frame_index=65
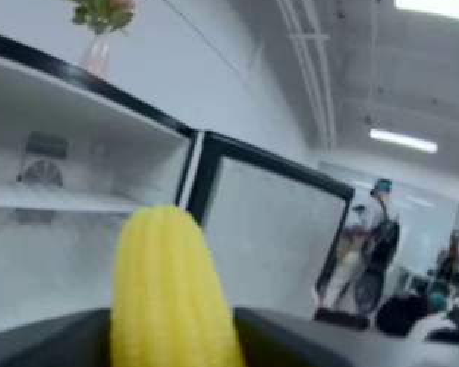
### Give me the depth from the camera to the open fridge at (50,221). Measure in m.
0.355 metres

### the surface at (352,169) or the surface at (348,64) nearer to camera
the surface at (348,64)

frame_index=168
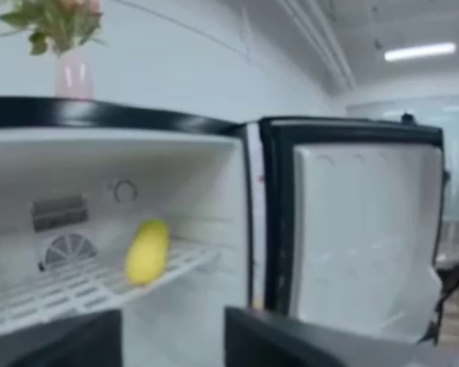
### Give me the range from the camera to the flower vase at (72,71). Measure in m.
0.218 metres

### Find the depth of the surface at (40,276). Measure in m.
0.213 metres

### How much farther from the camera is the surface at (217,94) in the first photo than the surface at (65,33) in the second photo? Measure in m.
1.503 metres

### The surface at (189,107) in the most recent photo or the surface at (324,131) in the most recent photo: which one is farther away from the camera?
the surface at (189,107) in the most recent photo

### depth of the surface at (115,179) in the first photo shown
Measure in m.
0.478 metres

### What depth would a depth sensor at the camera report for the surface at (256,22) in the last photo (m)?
2.179 metres

